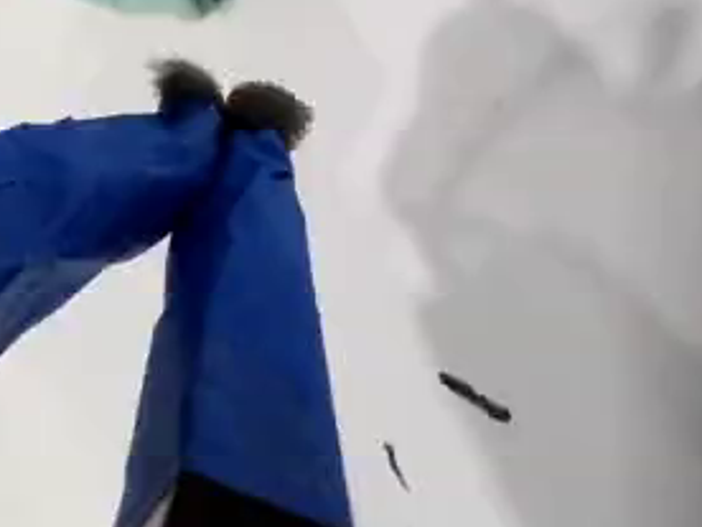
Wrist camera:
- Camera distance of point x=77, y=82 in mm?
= 274
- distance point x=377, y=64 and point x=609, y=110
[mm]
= 44
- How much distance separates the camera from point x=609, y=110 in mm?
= 199
